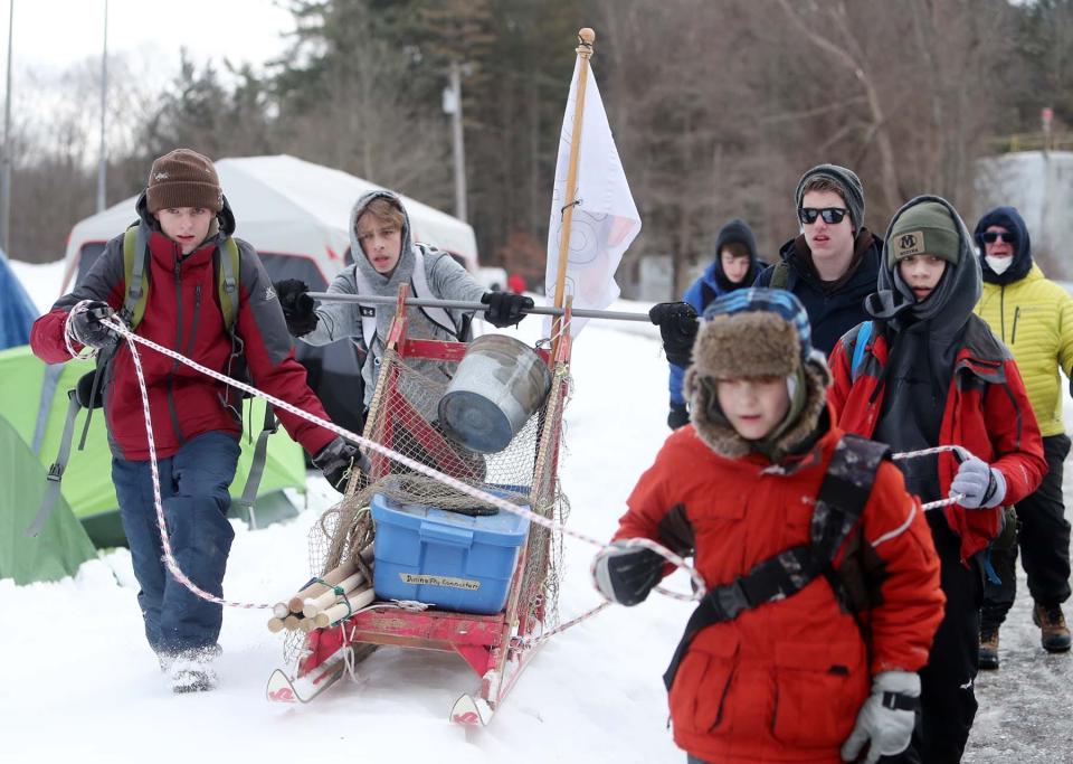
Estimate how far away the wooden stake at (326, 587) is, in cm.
408.6
